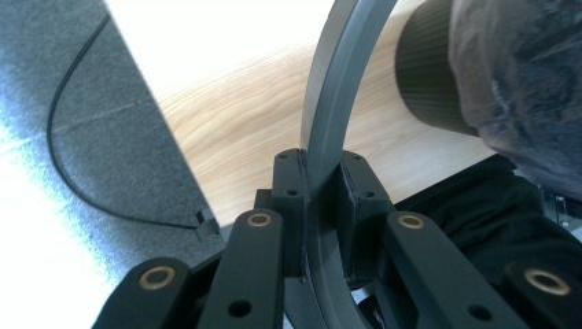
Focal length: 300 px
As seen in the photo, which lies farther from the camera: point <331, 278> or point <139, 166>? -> Point <139, 166>
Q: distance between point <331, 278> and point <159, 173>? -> 101 cm
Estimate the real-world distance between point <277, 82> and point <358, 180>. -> 33 cm
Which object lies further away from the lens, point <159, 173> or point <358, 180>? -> Point <159, 173>
